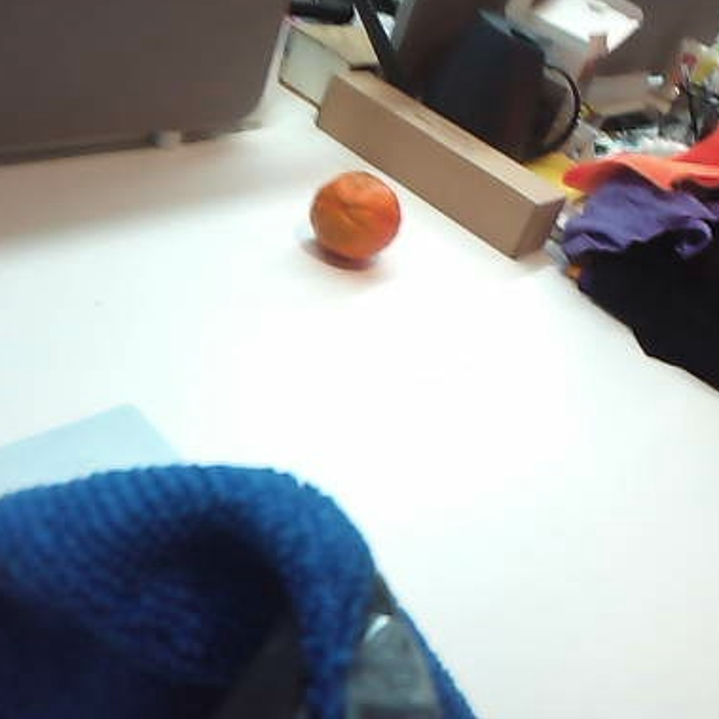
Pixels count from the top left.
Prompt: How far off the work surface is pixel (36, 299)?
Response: It's 0.0 cm up.

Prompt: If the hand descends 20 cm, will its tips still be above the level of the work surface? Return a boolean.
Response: true

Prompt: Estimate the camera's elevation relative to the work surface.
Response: The camera is at 36.9 cm.

